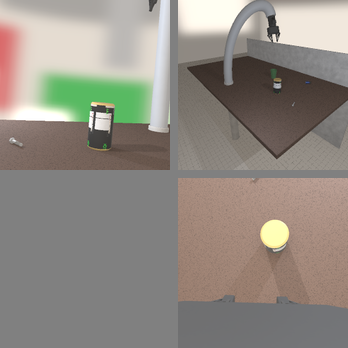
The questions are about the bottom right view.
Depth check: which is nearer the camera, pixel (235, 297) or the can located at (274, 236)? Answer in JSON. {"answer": "can located at (274, 236)"}
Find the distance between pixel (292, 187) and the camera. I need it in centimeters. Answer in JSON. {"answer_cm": 54}
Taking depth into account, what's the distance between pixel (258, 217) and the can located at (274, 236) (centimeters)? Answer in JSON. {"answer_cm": 16}
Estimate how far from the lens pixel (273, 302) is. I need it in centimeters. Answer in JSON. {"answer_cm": 53}
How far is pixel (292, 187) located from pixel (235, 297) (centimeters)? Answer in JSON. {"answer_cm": 37}
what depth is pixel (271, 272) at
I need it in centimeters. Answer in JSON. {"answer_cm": 53}
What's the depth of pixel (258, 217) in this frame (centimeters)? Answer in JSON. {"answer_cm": 55}
